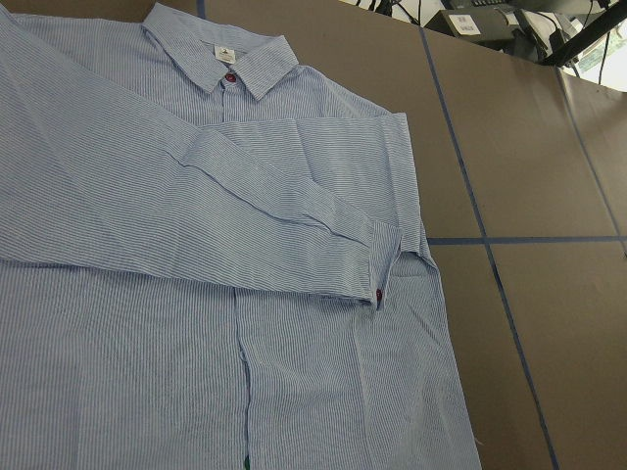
how much deeper in the frame is point [106, 152] than point [8, 423]
I need it in millimeters. A rough figure will do. -> 109 millimeters
how far away is point [487, 35] from the camera in this shot
I need it in millimeters. A rough figure will do. -> 998 millimeters
From the camera, how far is point [315, 196]? I need it in millimeters. A rough figure will do. -> 539 millimeters
